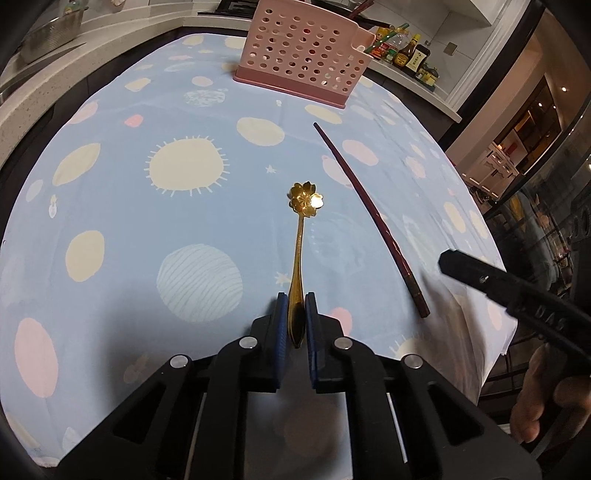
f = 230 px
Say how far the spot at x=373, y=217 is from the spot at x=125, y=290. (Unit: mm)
Around 195 millimetres
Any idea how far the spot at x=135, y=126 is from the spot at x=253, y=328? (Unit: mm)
Around 205 millimetres
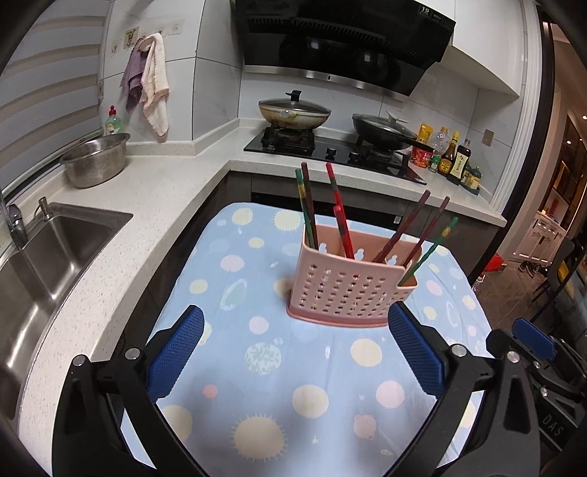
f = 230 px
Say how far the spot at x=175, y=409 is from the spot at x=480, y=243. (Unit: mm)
Around 1308 millimetres
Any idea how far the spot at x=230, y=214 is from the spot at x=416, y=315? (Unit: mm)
Around 473 millimetres
